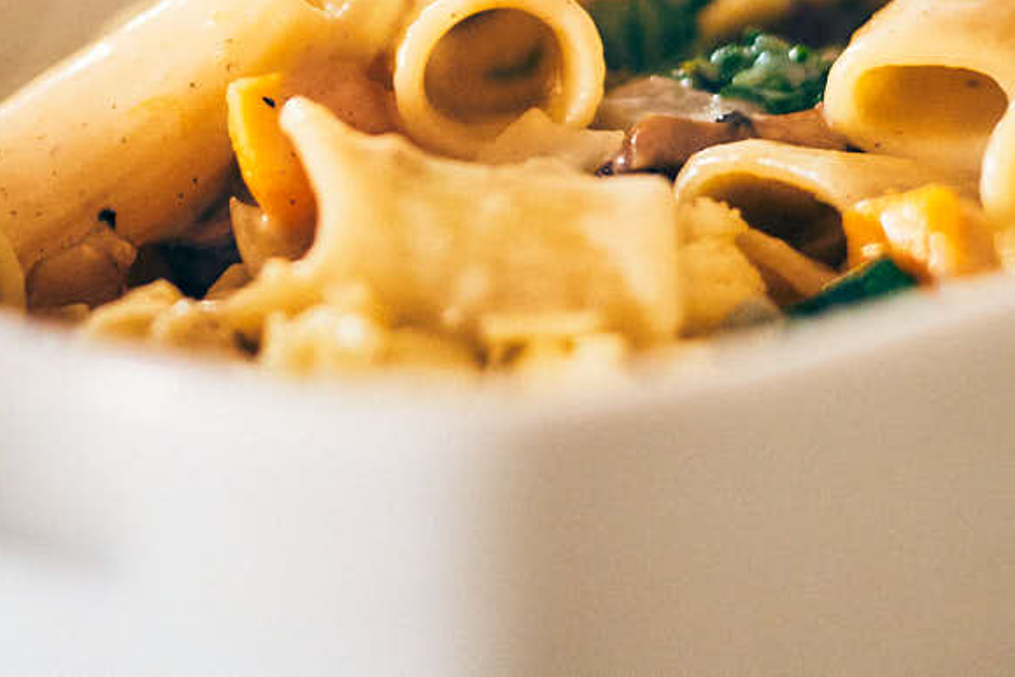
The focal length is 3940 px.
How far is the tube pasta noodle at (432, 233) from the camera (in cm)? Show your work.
Edges: (317, 215), (684, 301)
Actual size: about 2.5 cm
Size in pixels = sqrt((684 - 317)^2 + (301 - 215)^2) = 377 px
Depth = focal length * actual size / size in pixels = 3940 * 2.5 / 377 = 26.1 cm
